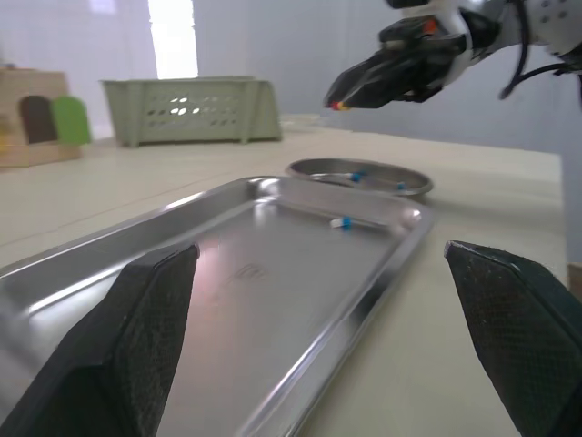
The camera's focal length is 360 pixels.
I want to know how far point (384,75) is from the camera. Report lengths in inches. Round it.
12 inches
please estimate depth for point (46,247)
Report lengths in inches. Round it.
11 inches
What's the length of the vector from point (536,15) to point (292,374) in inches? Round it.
14 inches
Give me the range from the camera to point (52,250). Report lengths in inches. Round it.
10 inches
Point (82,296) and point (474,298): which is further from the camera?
point (82,296)
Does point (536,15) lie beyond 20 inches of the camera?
no
